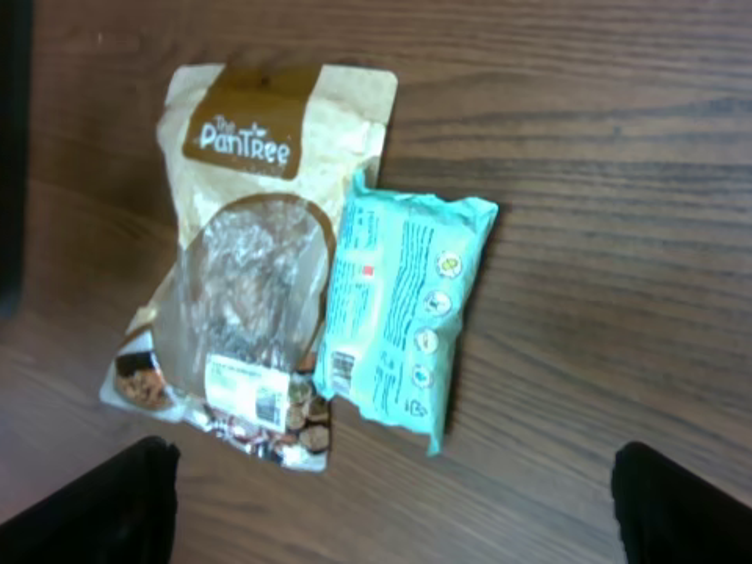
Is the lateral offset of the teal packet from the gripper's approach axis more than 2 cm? Nope.
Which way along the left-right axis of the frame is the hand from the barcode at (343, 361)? right
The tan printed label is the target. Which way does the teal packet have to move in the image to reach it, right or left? left
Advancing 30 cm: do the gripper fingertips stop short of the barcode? Nope.
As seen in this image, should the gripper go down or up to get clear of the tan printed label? down
